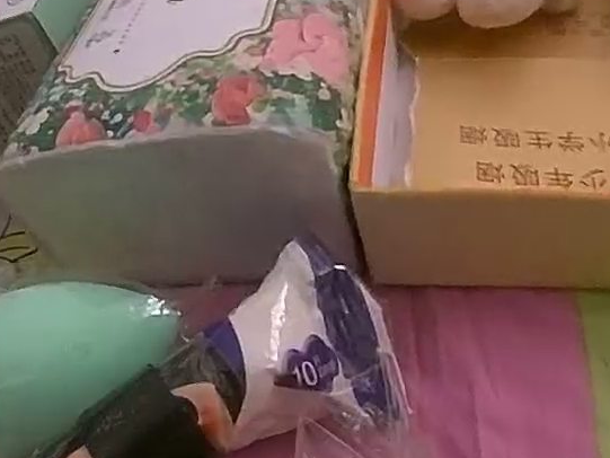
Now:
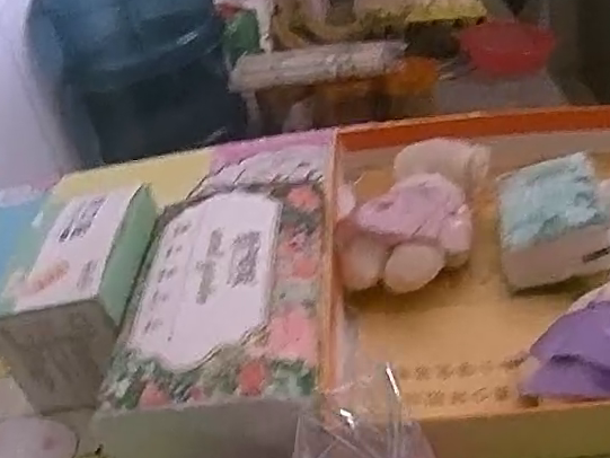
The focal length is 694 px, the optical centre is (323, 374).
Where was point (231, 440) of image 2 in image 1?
[200, 204]
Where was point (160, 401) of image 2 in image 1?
[88, 135]
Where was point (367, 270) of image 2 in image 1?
out of view
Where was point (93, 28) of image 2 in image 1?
out of view
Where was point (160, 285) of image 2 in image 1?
out of view
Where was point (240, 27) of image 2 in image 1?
out of view
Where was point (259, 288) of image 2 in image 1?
out of view
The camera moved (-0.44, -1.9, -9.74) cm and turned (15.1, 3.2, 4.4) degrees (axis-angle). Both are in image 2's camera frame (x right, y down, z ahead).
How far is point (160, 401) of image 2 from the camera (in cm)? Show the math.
Same point in image 1: (88, 135)
Lens distortion: too large to triangulate
Depth ≈ 24.1 cm
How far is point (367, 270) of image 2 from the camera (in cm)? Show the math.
Same point in image 1: out of view, so can't triangulate
Depth ≈ 32.0 cm
